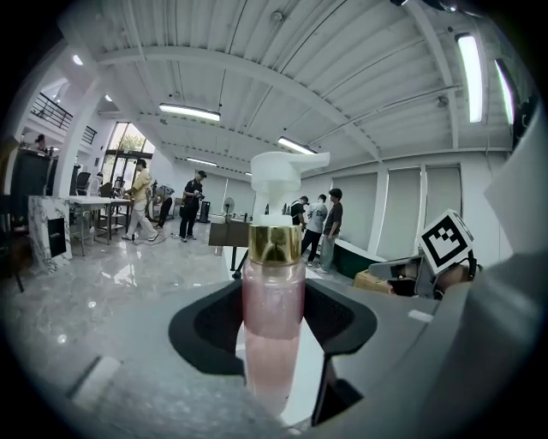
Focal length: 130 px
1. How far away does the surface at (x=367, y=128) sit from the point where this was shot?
It's roughly 193 centimetres from the lens.
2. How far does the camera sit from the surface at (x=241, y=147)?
Close to 395 centimetres.
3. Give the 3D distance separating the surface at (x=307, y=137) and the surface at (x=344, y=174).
Straight line: 178 centimetres.
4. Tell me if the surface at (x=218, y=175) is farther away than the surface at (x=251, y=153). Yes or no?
yes
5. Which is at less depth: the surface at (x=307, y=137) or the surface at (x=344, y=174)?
It's the surface at (x=307, y=137).
